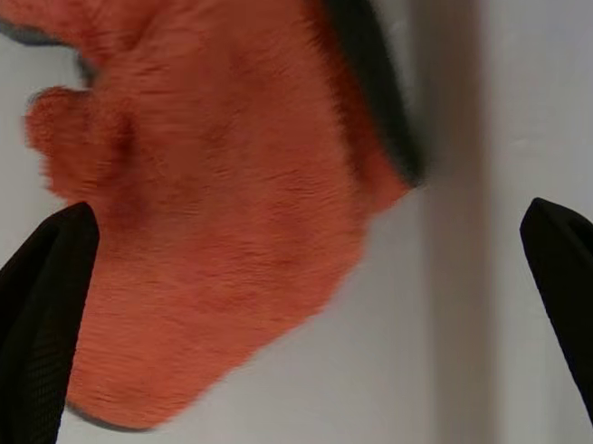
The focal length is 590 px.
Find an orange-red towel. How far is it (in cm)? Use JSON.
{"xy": [214, 146], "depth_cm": 14.3}
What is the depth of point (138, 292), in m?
0.17
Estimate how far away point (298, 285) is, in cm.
17.3
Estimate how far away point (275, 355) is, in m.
0.22
